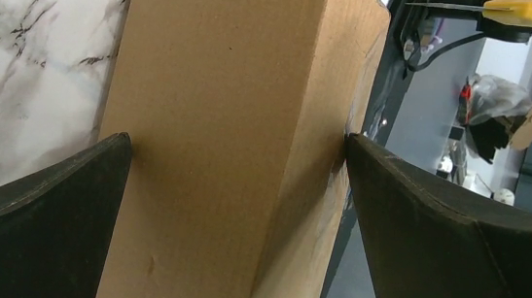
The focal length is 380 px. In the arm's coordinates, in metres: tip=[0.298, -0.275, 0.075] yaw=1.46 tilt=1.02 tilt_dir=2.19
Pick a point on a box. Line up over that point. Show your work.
Box: at (247, 50)
Spot straight below the gripper: (235, 141)
Error right in the image ≈ -0.009 m, ignoring height (the point only appears right of the landing spot because of the viewpoint)
Error up in the image ≈ 0.039 m
Image right, in the arm's axes = (cos(yaw), sin(yaw)) = (cos(1.46), sin(1.46)) = (0.111, 0.994)
Image up, in the arm's axes = (-sin(yaw), cos(yaw)) = (-0.994, 0.111)
Move = error right * image right + error up * image up = -0.009 * (0.111, 0.994) + 0.039 * (-0.994, 0.111) = (-0.040, -0.005) m
New position = tip + move = (0.298, -0.275) + (-0.040, -0.005) = (0.258, -0.280) m
Length of the move = sqrt((-0.040)^2 + (-0.005)^2) = 0.040 m
Lined up before moving (within 0.02 m)? 0.040 >= 0.02, so no
